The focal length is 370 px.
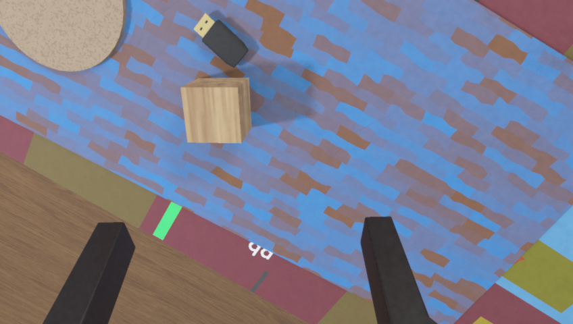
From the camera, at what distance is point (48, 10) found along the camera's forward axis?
0.868 feet

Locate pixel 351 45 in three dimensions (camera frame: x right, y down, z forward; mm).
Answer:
(45, -82, 257)

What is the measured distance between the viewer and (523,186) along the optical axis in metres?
0.283

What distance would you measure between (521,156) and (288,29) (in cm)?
19.7

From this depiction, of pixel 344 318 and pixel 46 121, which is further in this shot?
pixel 344 318

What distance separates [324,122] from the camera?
279mm

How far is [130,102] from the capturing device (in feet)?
0.948

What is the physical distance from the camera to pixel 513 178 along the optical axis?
0.281m

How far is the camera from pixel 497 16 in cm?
24.1

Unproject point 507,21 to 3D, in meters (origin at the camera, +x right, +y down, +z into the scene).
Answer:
(0.146, -0.093, 0.242)

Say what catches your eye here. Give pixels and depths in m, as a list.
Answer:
- plug [221,40]: 0.257 m
- block [217,110]: 0.244 m

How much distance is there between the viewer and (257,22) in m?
0.257

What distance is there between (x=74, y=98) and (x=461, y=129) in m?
0.300

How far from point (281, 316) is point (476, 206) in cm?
125.0

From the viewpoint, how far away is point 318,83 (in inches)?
10.59

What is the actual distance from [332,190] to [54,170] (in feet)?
0.794

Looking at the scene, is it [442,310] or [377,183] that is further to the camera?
[442,310]

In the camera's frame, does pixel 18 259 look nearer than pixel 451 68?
No
